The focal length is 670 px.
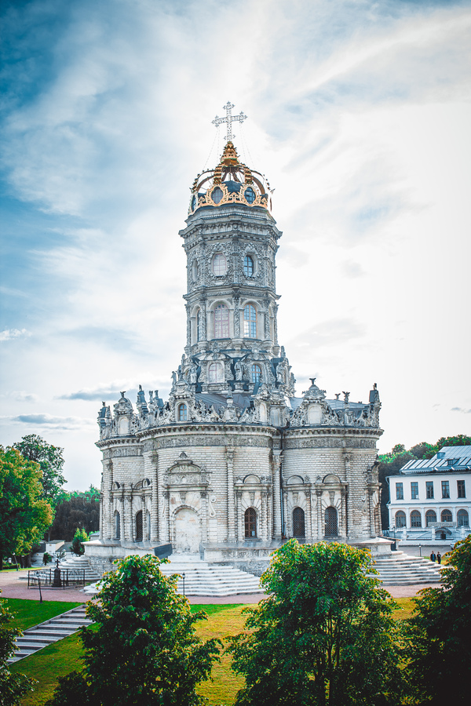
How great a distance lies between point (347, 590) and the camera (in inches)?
672

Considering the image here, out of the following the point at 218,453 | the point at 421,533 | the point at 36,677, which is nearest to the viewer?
the point at 36,677

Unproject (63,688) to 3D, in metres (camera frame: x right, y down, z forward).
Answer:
(-3.96, 7.72, 15.40)

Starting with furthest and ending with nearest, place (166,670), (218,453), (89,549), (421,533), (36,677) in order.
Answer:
(421,533)
(89,549)
(218,453)
(36,677)
(166,670)

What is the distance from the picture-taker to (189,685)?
15.7 meters

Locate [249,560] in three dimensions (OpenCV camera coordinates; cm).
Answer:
(83, 1261, 4066)

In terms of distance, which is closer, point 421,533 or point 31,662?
point 31,662

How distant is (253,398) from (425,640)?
27.0 meters

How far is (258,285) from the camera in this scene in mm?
50656

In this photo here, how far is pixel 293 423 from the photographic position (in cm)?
4591

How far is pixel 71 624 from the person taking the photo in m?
31.2

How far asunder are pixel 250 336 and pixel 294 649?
35.1 m

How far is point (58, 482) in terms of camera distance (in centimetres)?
7675

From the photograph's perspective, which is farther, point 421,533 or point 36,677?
point 421,533

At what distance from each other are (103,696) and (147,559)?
3.10 m

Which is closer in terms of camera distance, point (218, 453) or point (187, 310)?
point (218, 453)

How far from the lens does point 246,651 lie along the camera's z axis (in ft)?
56.9

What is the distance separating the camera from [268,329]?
166ft

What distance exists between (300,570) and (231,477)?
24.4 m

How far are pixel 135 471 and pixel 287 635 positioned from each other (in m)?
34.0

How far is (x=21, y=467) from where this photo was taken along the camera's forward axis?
53.7 m

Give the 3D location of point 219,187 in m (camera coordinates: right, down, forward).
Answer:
(-1.25, -12.83, 51.94)

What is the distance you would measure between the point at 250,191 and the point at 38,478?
28.3 meters
